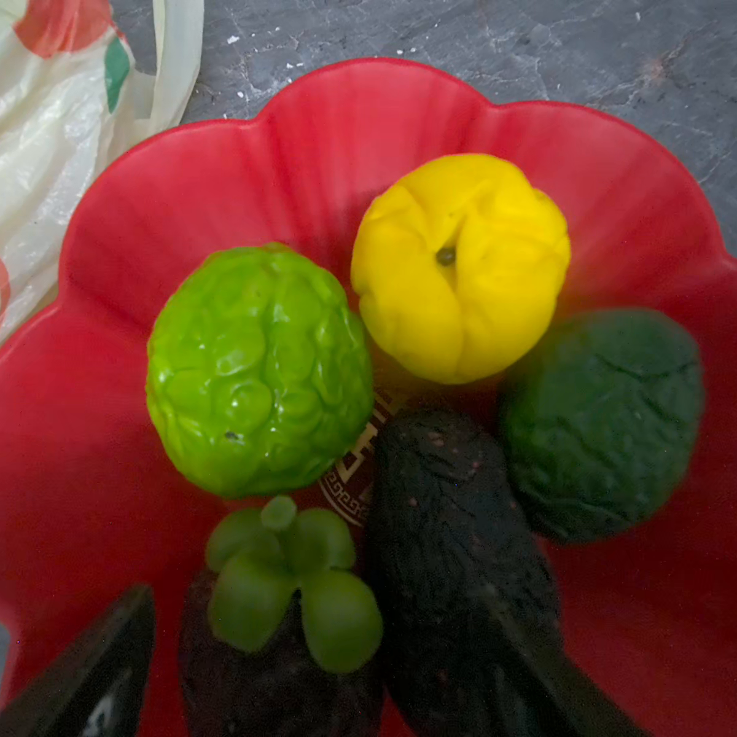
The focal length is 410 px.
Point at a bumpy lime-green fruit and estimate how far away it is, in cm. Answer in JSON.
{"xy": [260, 366], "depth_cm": 10.4}
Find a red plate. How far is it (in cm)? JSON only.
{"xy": [723, 631], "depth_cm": 11.7}
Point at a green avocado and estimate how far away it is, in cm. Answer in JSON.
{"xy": [604, 395], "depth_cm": 11.3}
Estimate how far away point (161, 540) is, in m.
0.142
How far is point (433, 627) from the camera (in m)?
0.097
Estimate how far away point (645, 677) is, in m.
0.120
